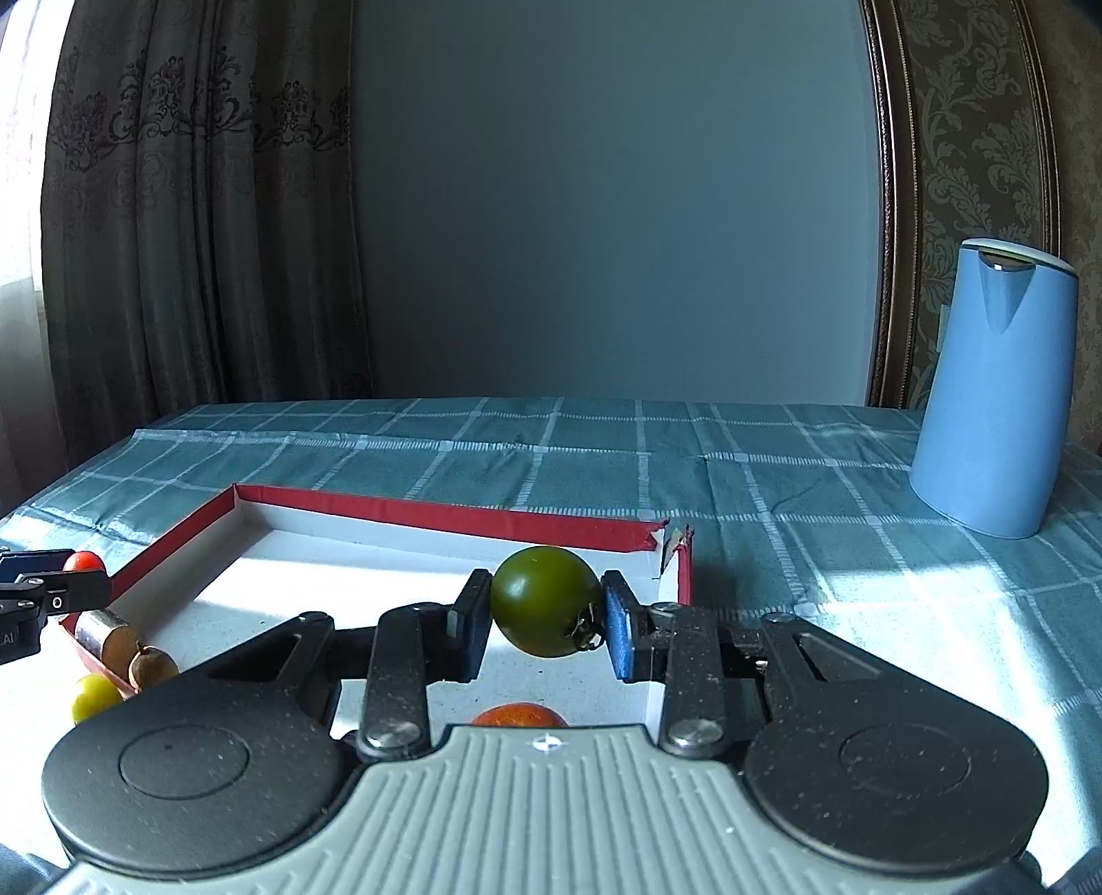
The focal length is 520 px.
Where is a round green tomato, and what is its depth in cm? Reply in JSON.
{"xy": [541, 588], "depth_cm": 12.1}
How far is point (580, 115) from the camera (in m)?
0.913
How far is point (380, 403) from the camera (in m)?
0.624
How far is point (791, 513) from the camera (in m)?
0.347
